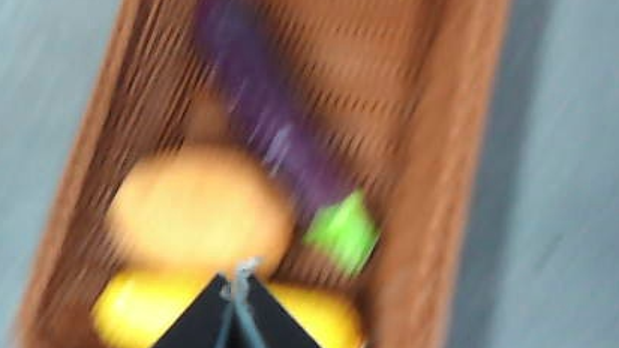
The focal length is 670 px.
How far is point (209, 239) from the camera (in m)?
0.316
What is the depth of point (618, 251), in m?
0.327
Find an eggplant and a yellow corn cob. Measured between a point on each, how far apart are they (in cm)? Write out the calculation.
Eggplant: pixel (233, 39), depth ≈ 35.6 cm
Yellow corn cob: pixel (143, 302), depth ≈ 33.0 cm
Difference across the image ≈ 14.0 cm
Depth difference = 35.6 - 33.0 = 2.6 cm
Distance = √(difference across the image² + depth difference²) = √(14.0² + 2.6²) = 14.2 cm
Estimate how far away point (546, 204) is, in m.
0.342
